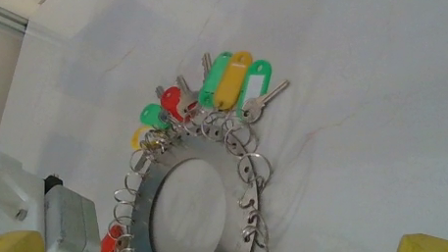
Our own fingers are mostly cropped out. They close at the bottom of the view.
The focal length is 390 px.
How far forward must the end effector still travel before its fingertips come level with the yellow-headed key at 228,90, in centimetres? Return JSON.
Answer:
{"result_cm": 20.2}
